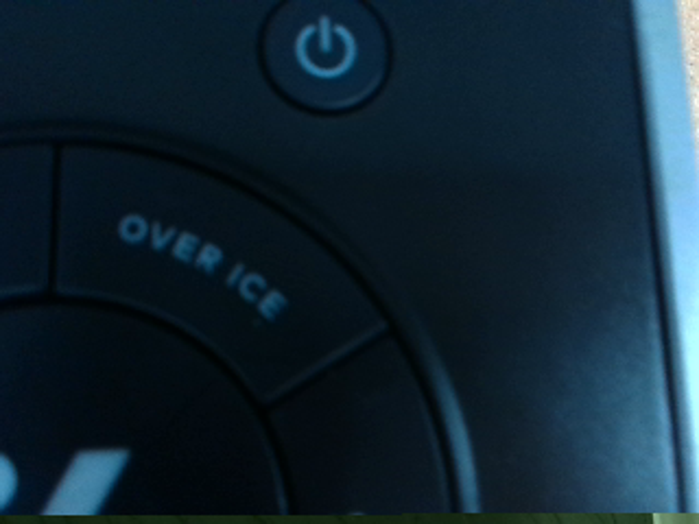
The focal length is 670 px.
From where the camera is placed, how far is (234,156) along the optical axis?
0.060 meters

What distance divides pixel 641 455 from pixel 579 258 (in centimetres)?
1.8

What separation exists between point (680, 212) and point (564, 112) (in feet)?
0.048

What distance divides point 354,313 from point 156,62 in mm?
29

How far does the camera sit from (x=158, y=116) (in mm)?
60

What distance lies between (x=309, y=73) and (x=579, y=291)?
0.106 feet

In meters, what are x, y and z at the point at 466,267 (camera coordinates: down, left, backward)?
(0.001, -0.010, -0.061)

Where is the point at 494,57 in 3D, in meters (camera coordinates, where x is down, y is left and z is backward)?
(-0.020, -0.013, -0.065)

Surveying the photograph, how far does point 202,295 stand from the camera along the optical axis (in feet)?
0.188

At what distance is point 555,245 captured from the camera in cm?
6.3

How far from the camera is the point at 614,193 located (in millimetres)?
64

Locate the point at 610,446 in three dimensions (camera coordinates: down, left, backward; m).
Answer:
(0.017, -0.022, -0.060)

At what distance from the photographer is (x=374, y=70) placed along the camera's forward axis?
0.063m

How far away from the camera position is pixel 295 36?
63 mm

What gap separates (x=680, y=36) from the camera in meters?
0.068

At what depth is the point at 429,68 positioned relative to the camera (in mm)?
64

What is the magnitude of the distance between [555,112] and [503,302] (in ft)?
0.063
